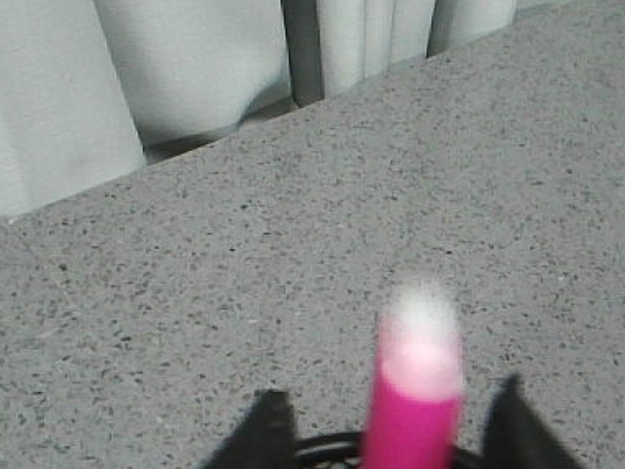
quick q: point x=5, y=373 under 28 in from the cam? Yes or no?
Yes.
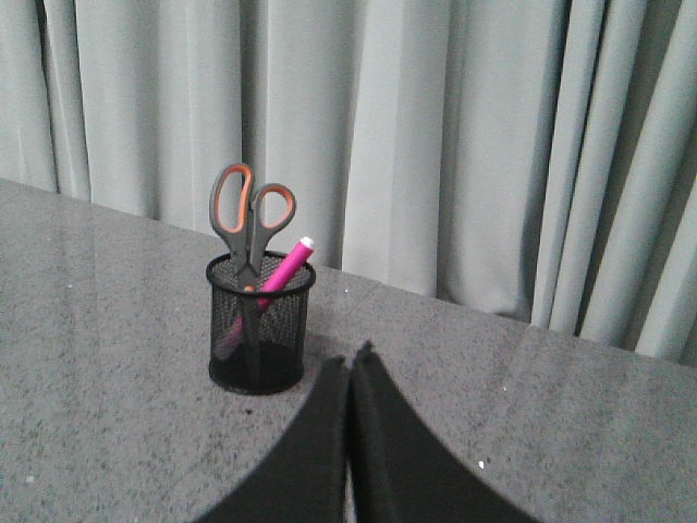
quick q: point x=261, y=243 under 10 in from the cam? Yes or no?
No.
